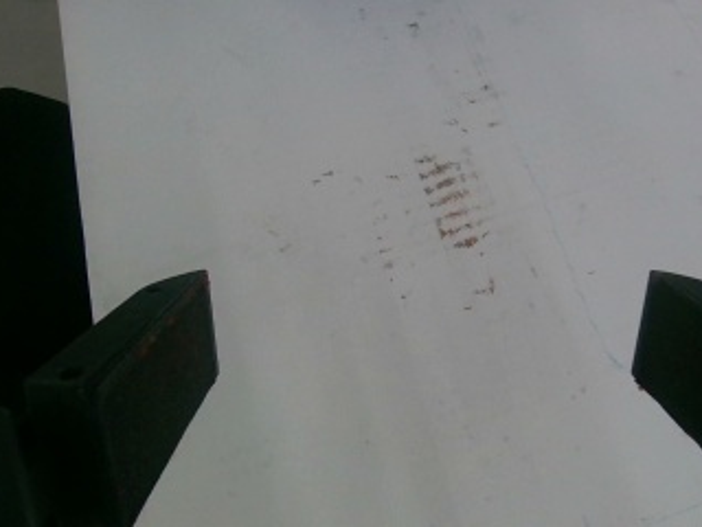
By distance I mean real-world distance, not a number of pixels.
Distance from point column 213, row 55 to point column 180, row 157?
8.6 cm

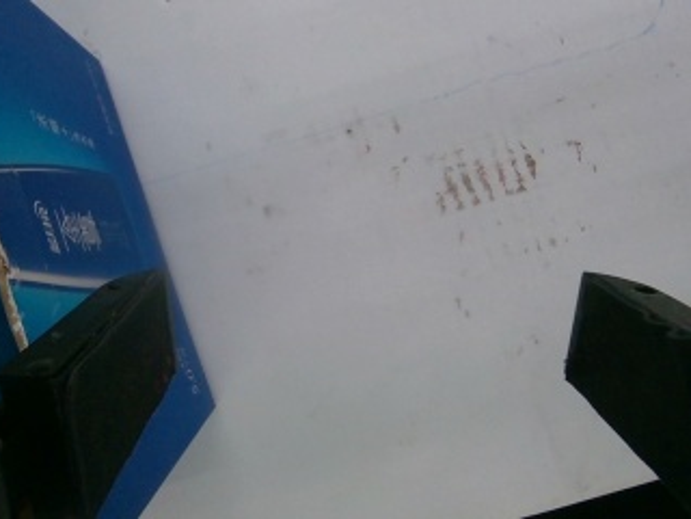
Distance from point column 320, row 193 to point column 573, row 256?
17.9 cm

